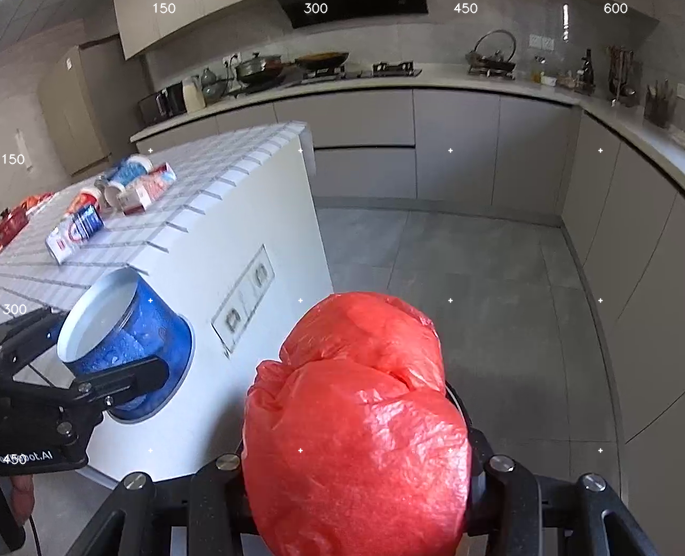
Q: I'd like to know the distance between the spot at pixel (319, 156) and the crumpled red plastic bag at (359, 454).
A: Somewhere around 1.93 m.
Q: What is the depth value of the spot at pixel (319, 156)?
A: 1.83 m from the camera.
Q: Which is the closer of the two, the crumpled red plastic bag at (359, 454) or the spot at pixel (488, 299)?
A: The crumpled red plastic bag at (359, 454) sits closer.
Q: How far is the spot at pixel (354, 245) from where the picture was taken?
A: Roughly 1.73 m.
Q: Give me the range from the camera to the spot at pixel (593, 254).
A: I'd estimate 1.14 m.
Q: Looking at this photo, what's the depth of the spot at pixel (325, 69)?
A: Its depth is about 1.69 m.
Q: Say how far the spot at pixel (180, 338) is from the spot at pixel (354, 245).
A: The distance is about 1.58 m.
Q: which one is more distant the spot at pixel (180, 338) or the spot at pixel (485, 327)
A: The spot at pixel (485, 327) is the farther one.
